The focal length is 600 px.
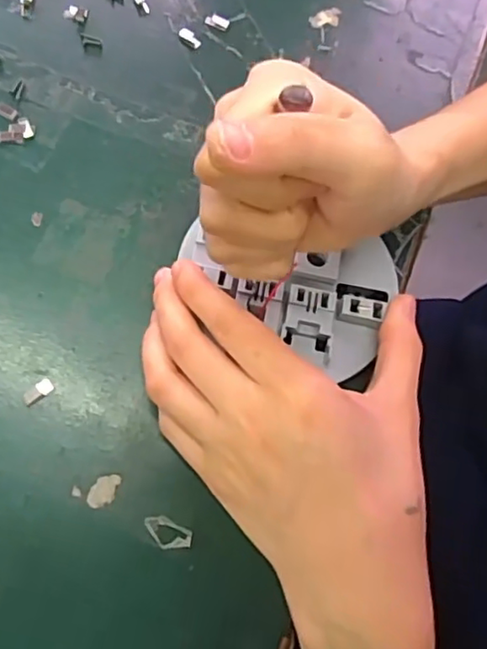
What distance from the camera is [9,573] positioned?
0.253 meters

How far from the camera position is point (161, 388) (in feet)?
0.829

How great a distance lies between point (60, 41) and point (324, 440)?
26.7 cm

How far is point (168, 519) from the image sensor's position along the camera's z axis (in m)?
0.267

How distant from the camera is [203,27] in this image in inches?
13.56

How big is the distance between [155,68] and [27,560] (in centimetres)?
26.2

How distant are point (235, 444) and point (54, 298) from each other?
11.6cm

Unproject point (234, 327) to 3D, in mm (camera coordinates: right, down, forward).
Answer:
(-6, -1, 250)

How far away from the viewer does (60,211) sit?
0.991 feet

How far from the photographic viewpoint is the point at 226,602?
26.2cm

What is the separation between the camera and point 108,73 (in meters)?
0.327

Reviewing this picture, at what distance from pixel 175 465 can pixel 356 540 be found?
0.080 m

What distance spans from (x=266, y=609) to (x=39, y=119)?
26.2cm

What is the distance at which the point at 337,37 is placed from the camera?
35.6 cm

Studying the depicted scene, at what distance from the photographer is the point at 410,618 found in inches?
9.38

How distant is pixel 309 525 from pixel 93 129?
0.223 meters

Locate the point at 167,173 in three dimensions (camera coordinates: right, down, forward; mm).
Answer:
(-43, -83, 315)

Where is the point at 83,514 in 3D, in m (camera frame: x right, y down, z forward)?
(-0.071, 0.079, 0.263)
